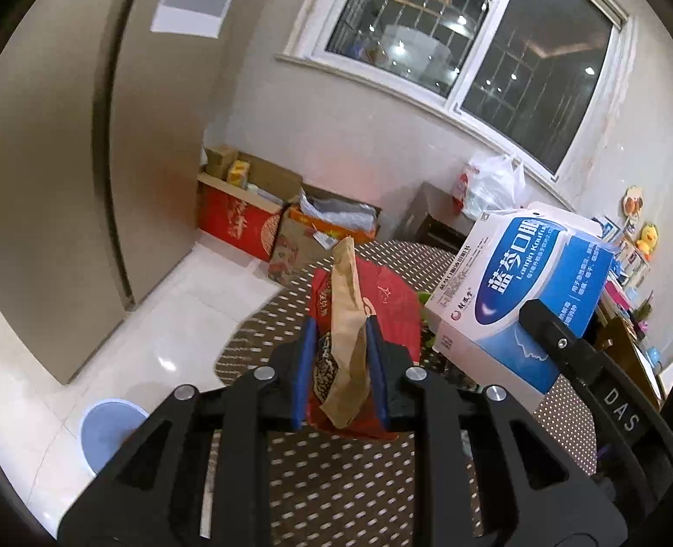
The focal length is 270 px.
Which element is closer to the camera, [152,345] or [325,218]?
[152,345]

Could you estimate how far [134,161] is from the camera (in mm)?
542

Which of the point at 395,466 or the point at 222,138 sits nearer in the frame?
the point at 395,466

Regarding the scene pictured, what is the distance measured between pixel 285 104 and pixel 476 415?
1293mm

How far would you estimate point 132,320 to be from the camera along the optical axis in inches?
31.03

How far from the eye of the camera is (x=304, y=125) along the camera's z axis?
1.073m

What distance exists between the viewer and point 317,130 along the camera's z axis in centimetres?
107.4

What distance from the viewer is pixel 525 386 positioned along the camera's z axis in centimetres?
11.2

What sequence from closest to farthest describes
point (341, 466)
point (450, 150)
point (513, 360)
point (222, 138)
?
point (513, 360), point (341, 466), point (450, 150), point (222, 138)

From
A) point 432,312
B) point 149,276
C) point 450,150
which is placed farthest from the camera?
point 450,150

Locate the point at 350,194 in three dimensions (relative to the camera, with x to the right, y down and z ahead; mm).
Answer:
(67, -371, 1222)

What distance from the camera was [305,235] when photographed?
1049 millimetres

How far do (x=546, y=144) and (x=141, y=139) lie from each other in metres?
1.653

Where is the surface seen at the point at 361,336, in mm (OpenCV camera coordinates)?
(11, 27, 112)

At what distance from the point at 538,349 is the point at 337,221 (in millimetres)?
987

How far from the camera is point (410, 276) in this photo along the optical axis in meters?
0.359

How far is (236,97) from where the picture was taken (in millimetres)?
1037

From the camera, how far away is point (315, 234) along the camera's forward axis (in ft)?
3.400

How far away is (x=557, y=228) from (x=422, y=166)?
1.050 metres

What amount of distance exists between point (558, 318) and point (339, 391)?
121 mm

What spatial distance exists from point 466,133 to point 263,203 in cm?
93.5

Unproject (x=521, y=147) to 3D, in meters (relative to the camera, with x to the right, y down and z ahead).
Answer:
(0.897, -0.594, 0.952)

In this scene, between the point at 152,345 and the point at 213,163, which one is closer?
the point at 152,345
